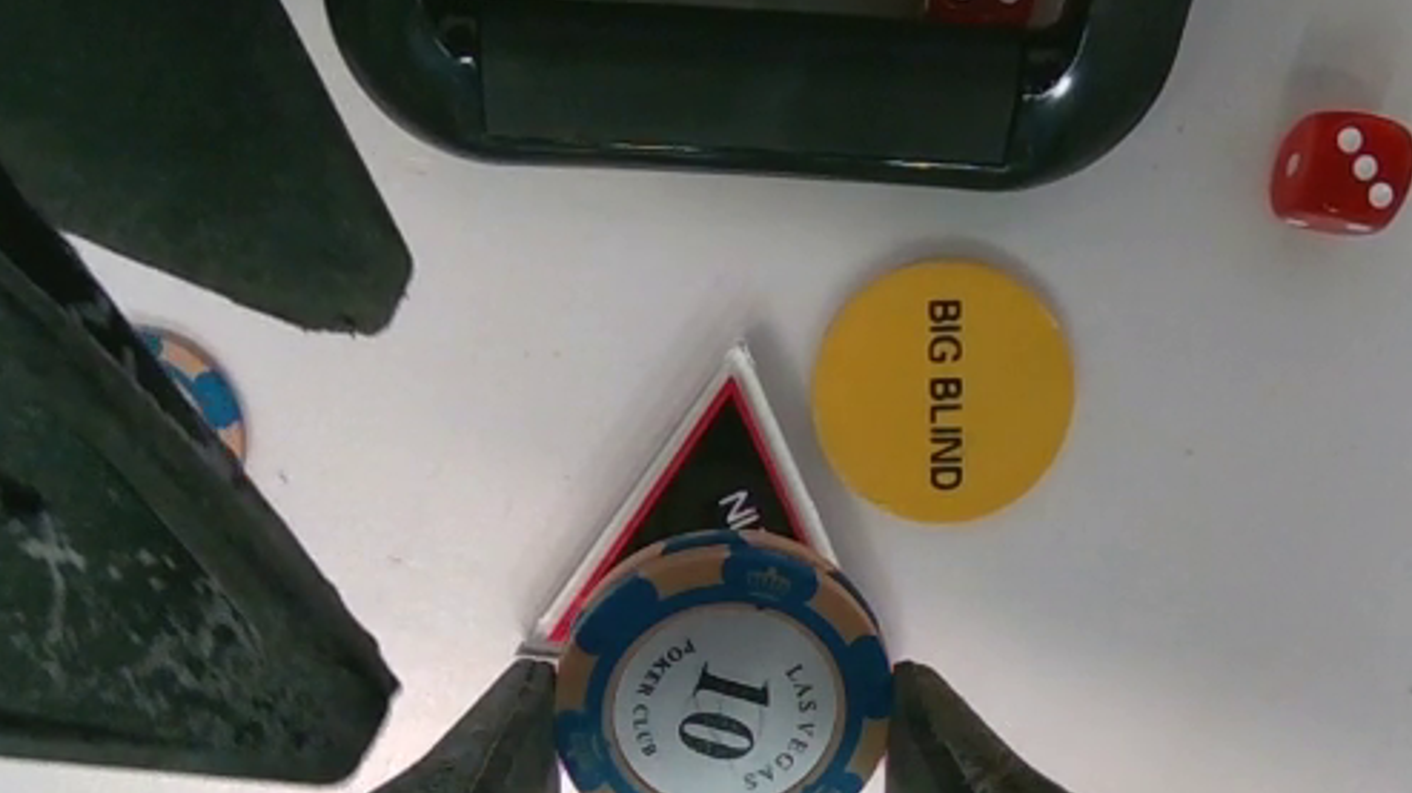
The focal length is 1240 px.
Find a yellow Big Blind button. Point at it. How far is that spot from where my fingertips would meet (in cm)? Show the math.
Where the fingertips would meet: at (728, 684), depth ≈ 14.9 cm
Yellow Big Blind button: at (946, 370), depth ≈ 22.5 cm
Ahead = object depth - fingertip depth = 22.5 - 14.9 = 7.6 cm
Right of the fingertips ≈ 3.9 cm
Down from the fingertips ≈ -4.8 cm
Distance = sqrt(ahead^2 + right^2 + down^2) = sqrt(7.6^2 + 3.9^2 + (-4.8)^2) = 9.8 cm
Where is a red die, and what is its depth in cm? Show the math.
Location: (1341, 178)
Opposite edges: (1344, 113), (1344, 233)
Span in the image = 233 - 113 = 120 px
Real span ≈ 2.0 cm
Depth = focal length * real span / span in the image = 1240 * 2.0 / 120 = 20.7 cm
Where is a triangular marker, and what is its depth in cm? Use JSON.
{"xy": [717, 485], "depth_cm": 22.4}
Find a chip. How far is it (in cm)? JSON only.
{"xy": [726, 665], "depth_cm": 14.1}
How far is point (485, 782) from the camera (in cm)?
10.1
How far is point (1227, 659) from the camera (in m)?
0.237
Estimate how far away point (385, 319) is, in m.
0.157
